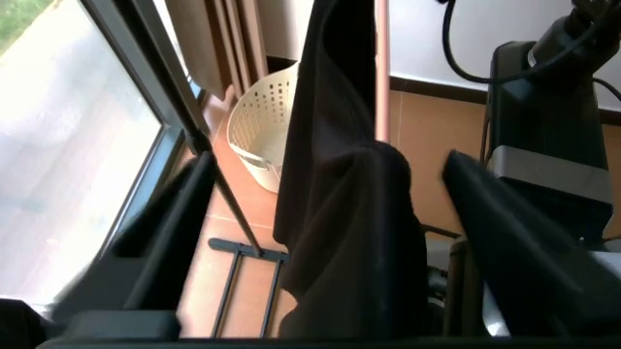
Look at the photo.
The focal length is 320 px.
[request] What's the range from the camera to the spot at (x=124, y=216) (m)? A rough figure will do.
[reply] Approximately 1.2 m
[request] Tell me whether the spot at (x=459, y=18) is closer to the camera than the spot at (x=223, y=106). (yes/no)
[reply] Yes
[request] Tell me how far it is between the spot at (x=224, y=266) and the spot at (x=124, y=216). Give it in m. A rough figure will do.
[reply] Approximately 0.4 m
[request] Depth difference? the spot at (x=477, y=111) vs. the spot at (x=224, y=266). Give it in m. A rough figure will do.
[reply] Approximately 0.4 m
